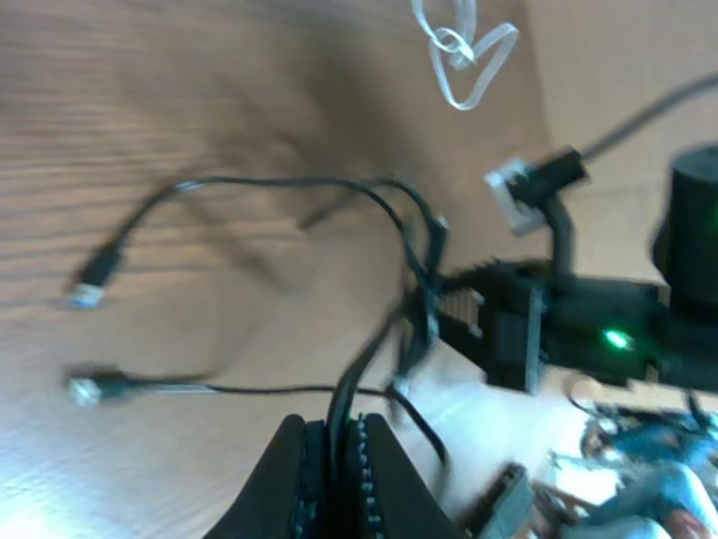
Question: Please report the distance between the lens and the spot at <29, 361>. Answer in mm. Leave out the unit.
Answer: 266

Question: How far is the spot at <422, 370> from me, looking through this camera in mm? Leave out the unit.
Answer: 555

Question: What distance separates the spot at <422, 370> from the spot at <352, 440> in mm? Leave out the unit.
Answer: 484

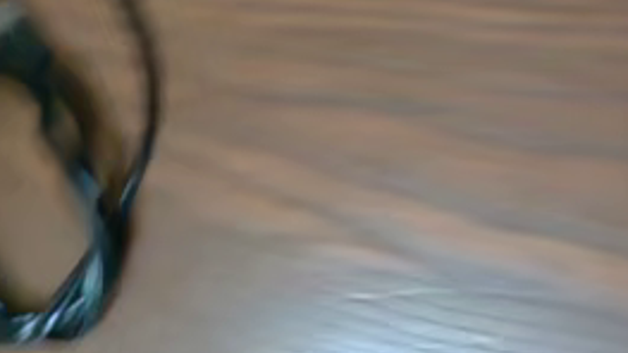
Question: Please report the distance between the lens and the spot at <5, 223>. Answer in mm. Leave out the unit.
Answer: 343

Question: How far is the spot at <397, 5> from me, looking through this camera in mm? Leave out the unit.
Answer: 265

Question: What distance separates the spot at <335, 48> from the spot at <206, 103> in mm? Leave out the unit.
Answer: 55

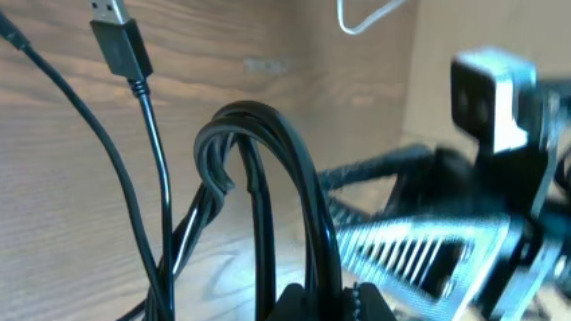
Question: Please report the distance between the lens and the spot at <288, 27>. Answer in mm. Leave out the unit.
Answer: 532

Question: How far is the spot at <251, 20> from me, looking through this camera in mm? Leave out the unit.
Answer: 477

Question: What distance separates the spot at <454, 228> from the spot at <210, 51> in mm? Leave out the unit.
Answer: 319

